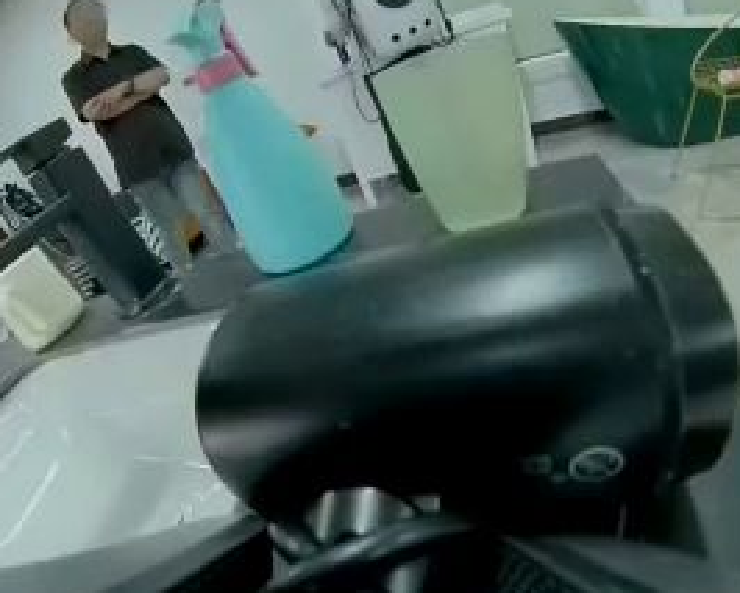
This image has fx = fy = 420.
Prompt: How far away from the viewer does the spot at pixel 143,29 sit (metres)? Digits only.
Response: 2.50

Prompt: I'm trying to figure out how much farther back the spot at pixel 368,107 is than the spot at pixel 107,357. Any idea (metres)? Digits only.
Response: 1.65

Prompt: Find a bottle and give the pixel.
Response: 254,179

